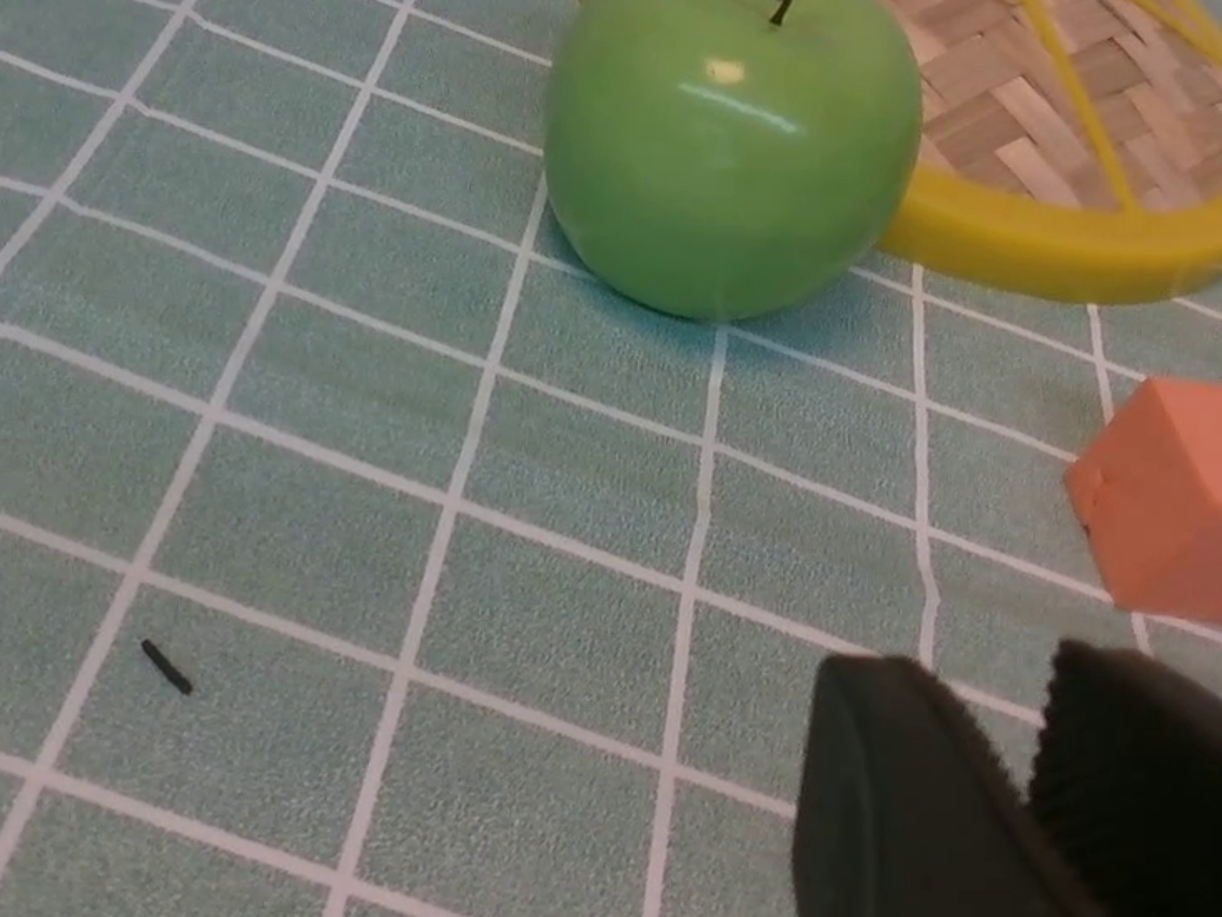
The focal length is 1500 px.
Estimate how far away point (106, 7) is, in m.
0.357
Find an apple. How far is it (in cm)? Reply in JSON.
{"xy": [732, 126], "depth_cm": 29.0}
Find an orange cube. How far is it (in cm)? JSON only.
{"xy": [1207, 521], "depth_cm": 29.3}
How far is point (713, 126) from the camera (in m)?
0.291
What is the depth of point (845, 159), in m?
0.294
